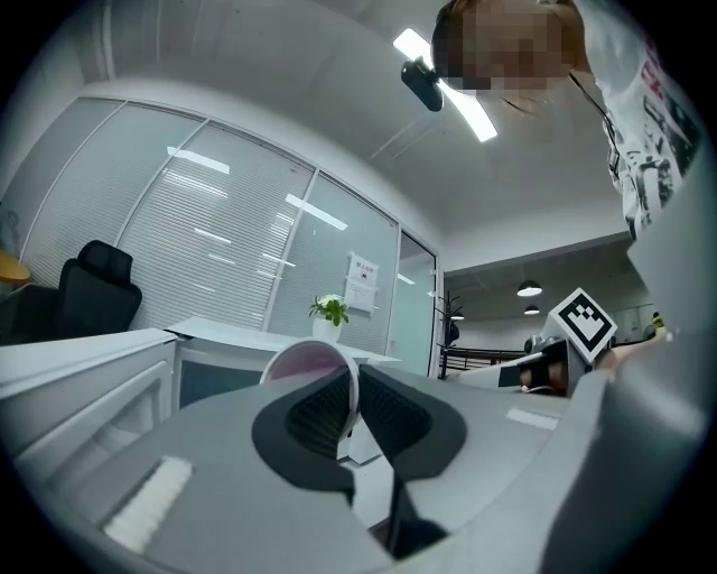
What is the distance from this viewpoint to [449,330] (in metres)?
1.992

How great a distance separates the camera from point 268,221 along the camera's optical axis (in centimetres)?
105.6

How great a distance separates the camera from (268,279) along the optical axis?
1.016 m

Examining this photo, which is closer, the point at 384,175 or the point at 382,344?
the point at 382,344

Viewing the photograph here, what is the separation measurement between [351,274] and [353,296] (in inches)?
7.52

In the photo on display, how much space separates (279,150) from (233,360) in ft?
5.344

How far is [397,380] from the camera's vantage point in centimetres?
8.2

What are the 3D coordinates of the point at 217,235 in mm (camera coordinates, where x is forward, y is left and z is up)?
(848, 839, 294)

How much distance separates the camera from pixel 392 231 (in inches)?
73.64

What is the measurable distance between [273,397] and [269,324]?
3.495 feet

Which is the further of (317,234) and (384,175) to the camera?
(384,175)

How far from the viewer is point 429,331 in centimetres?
219.0

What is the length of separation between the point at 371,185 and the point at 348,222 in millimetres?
656

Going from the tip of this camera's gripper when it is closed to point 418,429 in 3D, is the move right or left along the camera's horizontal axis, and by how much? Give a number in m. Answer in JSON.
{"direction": "right", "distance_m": 0.019}

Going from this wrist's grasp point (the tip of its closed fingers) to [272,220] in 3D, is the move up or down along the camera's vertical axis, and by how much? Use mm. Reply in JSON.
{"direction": "up", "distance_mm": 501}

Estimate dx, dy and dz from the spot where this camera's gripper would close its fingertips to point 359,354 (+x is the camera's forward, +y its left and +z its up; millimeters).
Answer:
(255, -1, -107)

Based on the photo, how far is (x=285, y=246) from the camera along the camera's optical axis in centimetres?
111.2

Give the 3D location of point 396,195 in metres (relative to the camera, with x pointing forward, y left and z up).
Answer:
(2.007, -0.532, 1.145)

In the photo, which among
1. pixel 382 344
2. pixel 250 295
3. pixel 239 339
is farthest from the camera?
pixel 382 344

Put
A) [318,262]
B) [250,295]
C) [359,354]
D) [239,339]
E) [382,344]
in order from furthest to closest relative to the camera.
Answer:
[382,344] > [318,262] > [250,295] > [359,354] > [239,339]

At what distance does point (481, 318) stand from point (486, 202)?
2026 millimetres

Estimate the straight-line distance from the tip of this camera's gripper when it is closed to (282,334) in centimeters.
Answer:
106.5

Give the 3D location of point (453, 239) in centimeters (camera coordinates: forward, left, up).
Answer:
(246.4, -159.1, 72.4)

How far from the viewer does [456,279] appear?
8.287ft

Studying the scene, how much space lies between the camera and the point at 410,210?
215.3 cm

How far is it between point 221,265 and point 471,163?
10.028 feet
